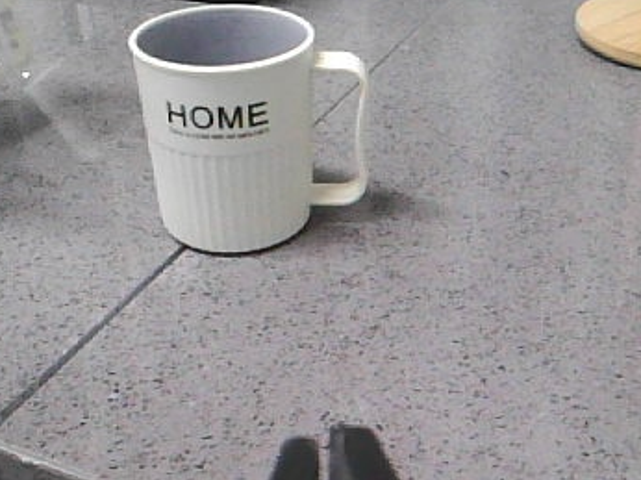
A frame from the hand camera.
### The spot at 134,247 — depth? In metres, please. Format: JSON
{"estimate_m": 0.447}

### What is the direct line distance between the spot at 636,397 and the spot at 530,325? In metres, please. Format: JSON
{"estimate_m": 0.055}

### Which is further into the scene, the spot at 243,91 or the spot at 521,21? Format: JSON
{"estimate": "spot at 521,21"}

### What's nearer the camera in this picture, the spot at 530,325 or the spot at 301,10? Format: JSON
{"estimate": "spot at 530,325"}

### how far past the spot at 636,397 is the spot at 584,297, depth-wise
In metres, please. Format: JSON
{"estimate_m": 0.054}

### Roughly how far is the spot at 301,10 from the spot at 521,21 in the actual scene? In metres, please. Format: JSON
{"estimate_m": 0.173}

